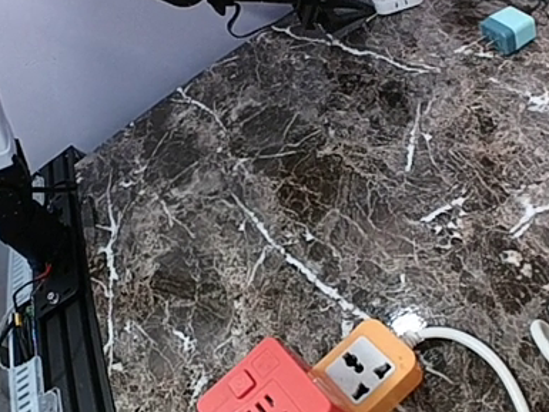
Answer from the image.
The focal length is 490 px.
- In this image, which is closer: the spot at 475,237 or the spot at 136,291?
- It looks like the spot at 475,237 is nearer.
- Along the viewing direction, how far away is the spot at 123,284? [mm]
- Depth: 472 mm.
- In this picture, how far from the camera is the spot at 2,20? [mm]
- 555 mm or so.
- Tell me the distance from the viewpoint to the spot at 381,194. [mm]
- It's roughly 407 mm from the lens.
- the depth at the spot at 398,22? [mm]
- The camera is 549 mm from the spot at 398,22.
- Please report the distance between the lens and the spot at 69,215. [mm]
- I'd say 585 mm.
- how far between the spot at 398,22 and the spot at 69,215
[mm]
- roughly 475 mm
